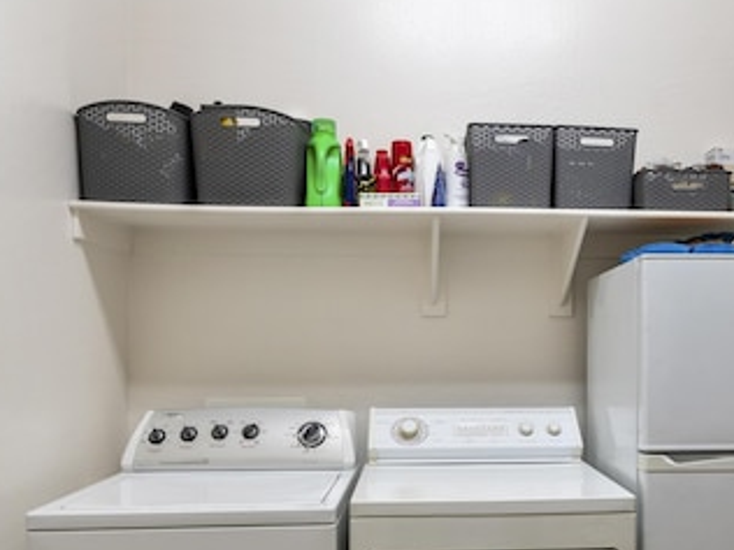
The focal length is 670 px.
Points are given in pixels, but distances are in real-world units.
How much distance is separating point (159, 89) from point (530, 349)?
4.83ft

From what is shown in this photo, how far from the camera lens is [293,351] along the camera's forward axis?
7.37ft

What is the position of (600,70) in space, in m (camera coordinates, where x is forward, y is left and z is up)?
(2.26, -0.80, 0.69)

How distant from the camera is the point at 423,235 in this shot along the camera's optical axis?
7.31ft

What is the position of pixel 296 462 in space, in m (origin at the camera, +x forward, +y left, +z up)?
(1.92, 0.19, -0.54)

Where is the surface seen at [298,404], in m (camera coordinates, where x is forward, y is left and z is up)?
(2.22, 0.21, -0.43)

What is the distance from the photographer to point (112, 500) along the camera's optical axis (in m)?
1.61

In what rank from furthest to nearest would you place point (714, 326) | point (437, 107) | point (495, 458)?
point (437, 107), point (495, 458), point (714, 326)

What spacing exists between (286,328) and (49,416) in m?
0.71

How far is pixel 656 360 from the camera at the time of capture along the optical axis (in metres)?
1.51

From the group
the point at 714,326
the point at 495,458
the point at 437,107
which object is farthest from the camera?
the point at 437,107

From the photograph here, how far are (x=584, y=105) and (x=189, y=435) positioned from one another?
163 centimetres

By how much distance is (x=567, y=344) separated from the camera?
7.11 feet

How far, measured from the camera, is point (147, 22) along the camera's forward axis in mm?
2415

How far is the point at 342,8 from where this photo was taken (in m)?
2.36

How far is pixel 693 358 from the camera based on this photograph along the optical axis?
4.89 feet

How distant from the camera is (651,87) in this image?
7.33 feet

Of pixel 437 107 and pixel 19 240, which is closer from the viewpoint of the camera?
pixel 19 240

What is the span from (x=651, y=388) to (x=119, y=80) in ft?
6.14

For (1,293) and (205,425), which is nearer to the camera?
(1,293)

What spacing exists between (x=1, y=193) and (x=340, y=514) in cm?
104

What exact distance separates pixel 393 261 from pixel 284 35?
32.0 inches
